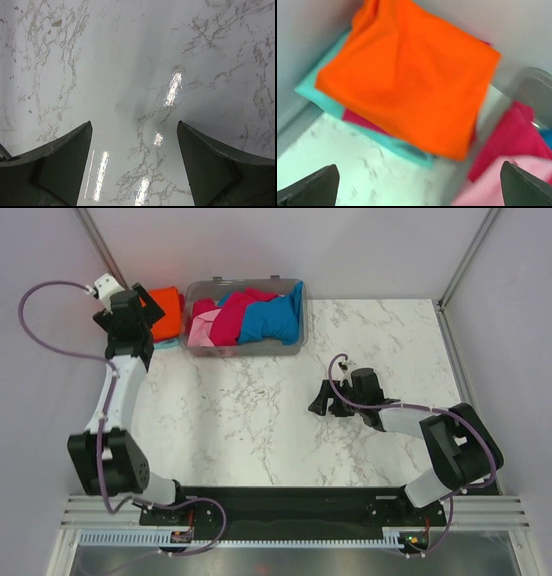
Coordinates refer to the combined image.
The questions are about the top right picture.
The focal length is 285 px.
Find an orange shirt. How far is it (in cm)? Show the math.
Position in the image: (410, 78)
Edge pixels: (369, 137), (451, 24)
Size in the image = sqrt((451 - 369)**2 + (137 - 24)**2) = 140 px
Real size ~ 20.8 cm
Depth = focal length * real size / size in the image = 285 * 20.8 / 140 = 42.3 cm
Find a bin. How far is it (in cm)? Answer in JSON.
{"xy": [533, 82], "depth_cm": 46.3}
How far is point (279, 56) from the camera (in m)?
0.348
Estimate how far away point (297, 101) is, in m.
0.436
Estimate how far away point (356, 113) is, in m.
0.365
